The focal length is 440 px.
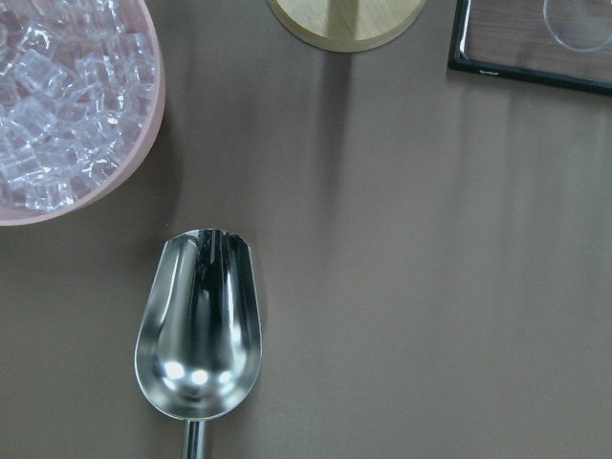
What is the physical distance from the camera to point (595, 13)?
376 mm

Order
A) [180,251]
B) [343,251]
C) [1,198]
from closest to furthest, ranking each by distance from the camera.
[1,198] < [180,251] < [343,251]

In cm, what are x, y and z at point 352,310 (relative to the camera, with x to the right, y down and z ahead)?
(3.9, 7.2, 38.6)

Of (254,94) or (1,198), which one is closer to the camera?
(1,198)

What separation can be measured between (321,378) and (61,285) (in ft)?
0.779

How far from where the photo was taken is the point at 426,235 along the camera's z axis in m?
0.387

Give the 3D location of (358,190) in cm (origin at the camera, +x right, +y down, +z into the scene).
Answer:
(4.4, -3.3, 38.6)

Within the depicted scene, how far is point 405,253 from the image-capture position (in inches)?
15.23

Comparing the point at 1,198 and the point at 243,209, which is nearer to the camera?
the point at 1,198

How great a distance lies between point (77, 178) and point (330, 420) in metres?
0.283

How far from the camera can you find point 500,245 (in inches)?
15.31

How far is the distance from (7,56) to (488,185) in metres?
0.399

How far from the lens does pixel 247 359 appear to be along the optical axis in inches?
14.07

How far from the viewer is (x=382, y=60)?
1.267ft

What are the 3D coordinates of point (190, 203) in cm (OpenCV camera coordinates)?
(-10.1, -2.1, 38.2)

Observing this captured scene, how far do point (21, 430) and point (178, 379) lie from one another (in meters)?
0.158

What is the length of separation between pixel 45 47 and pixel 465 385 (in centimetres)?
43.9

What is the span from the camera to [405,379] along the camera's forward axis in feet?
1.271

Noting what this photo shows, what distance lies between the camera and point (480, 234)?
0.388 m

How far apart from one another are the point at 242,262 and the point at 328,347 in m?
0.106

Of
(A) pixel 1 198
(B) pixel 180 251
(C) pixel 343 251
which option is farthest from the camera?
(C) pixel 343 251

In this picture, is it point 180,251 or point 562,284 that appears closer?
point 180,251

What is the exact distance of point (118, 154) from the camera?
0.318m
